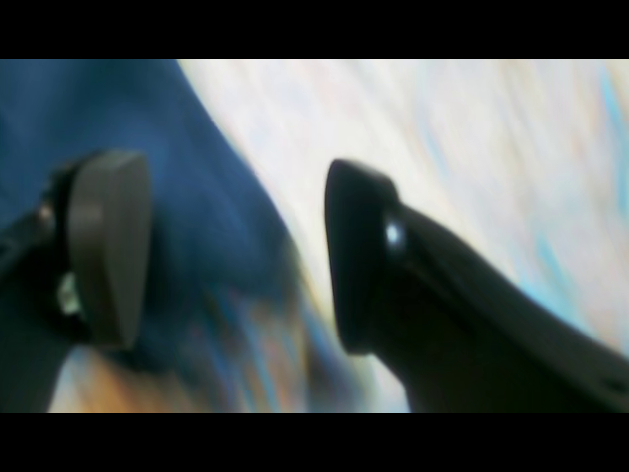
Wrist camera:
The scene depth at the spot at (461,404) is 3.0 in.
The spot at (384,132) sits 10.5 in from the camera.
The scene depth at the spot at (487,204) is 10.0 in.
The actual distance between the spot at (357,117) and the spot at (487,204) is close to 3.2 in.
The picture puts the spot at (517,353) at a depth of 2.5 in.
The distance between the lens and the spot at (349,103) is 10.7 in.
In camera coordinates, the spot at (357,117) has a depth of 10.6 in.
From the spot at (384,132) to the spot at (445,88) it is 1.6 in.
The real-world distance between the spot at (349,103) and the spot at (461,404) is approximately 8.7 in.
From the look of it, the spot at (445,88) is 10.5 in from the camera.
